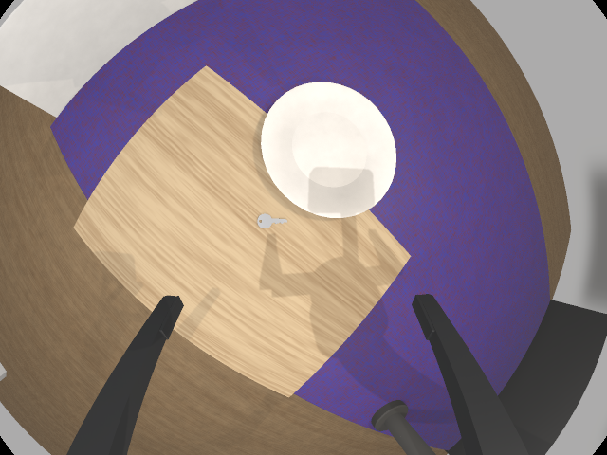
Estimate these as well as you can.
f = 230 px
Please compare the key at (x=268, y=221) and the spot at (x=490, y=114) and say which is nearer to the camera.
The key at (x=268, y=221).
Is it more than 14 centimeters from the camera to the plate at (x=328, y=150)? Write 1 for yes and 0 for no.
1
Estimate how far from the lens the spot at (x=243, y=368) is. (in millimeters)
300 millimeters.
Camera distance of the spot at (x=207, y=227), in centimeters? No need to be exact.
28 centimeters.
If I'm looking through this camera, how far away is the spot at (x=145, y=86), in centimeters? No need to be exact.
25 centimeters.
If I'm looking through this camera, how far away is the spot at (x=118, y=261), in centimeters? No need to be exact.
25 centimeters.
